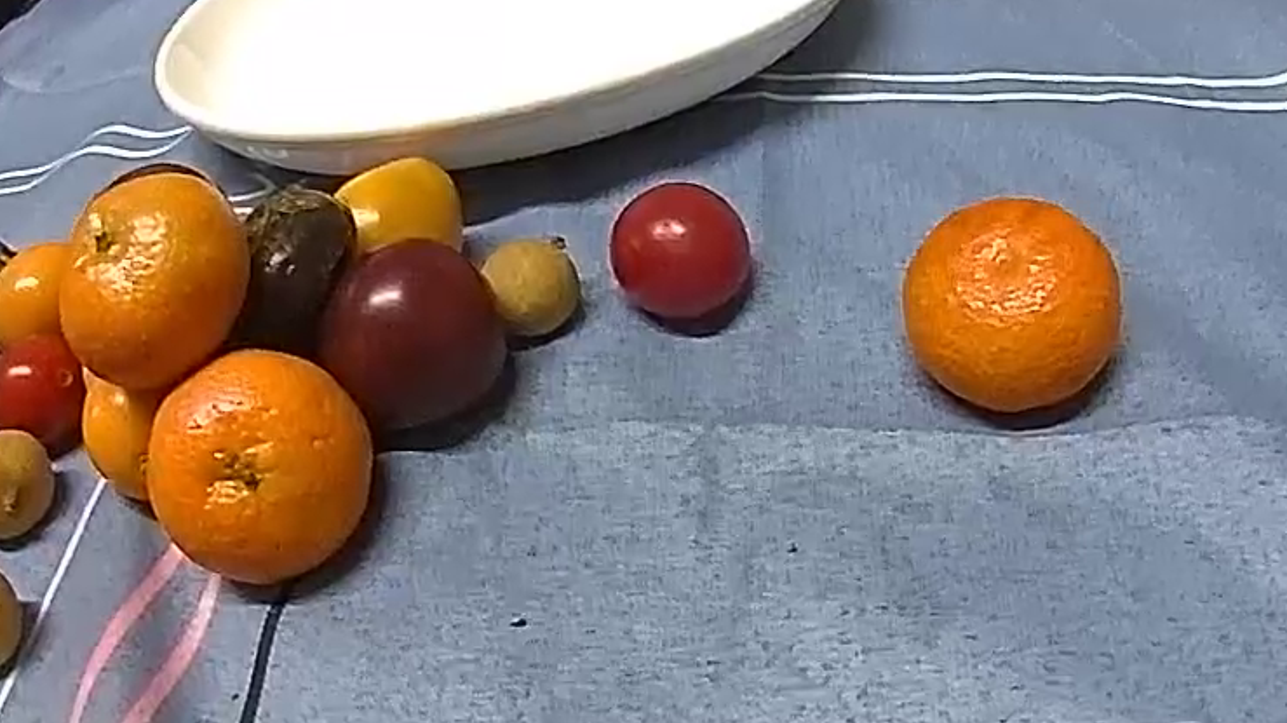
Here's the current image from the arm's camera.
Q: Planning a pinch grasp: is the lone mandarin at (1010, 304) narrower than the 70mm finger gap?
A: Yes
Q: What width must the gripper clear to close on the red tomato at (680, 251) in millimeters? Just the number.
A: 34
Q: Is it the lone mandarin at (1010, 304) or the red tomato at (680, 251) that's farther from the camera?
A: red tomato
